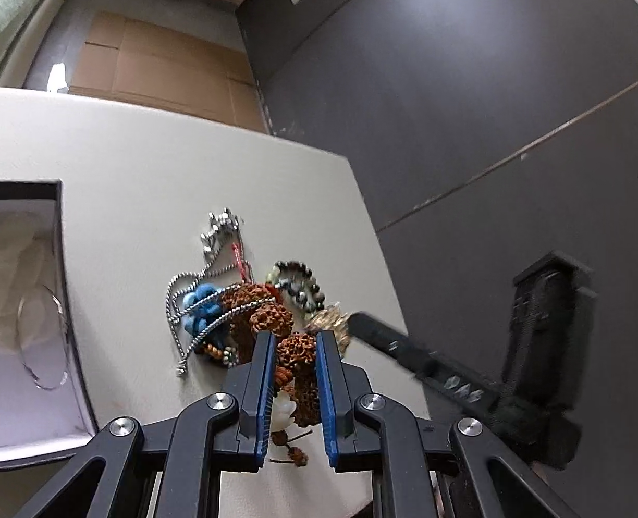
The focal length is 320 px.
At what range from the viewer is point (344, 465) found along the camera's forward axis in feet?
0.235

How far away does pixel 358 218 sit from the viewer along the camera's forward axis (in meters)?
0.353

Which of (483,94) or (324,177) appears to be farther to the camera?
(483,94)

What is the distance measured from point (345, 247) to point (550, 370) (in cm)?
22.0

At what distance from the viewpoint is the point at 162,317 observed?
0.558 ft

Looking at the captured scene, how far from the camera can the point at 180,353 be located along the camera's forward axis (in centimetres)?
16.9

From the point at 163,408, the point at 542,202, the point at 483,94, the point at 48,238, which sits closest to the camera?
the point at 48,238

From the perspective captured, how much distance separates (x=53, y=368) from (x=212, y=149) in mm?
202

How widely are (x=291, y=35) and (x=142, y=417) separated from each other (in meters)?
1.215

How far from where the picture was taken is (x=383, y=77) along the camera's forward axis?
28.58 inches

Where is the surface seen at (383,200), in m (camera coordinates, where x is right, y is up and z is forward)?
(0.155, 0.138, 0.744)

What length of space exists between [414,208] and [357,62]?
456 mm

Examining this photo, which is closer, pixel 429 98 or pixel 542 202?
pixel 542 202

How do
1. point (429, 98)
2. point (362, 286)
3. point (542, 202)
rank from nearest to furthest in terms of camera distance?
1. point (362, 286)
2. point (542, 202)
3. point (429, 98)

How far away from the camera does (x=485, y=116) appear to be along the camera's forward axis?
0.563 m

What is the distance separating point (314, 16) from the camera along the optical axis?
0.879 metres

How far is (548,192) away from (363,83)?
1.785ft

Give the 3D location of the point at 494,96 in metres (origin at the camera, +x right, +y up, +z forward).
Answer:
(0.378, 0.339, 0.541)

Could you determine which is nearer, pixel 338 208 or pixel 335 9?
pixel 338 208

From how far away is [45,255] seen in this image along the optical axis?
4.31 inches

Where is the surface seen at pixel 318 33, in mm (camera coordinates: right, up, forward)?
(13, 741, 870)

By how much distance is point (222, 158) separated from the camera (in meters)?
0.249

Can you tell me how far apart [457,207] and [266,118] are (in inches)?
29.30
